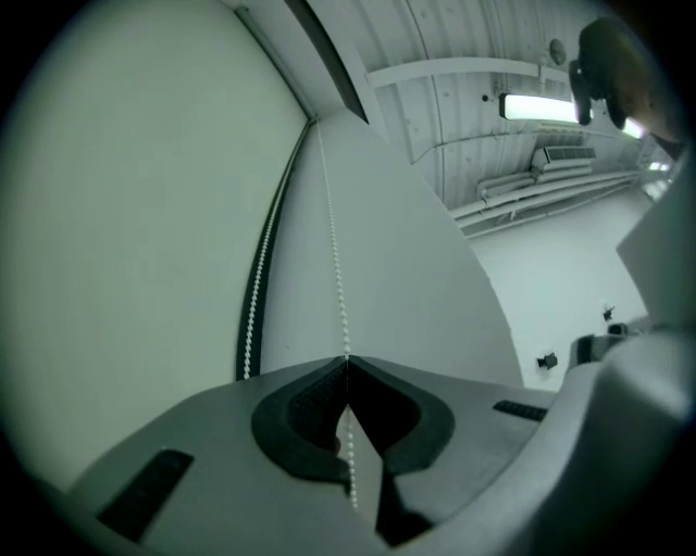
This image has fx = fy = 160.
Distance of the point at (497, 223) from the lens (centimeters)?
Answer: 140.8 centimetres
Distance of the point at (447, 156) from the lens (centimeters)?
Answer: 111.6 centimetres
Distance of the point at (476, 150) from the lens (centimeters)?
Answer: 102.6 centimetres
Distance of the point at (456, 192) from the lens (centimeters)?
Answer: 141.5 centimetres
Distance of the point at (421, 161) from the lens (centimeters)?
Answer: 116.5 centimetres
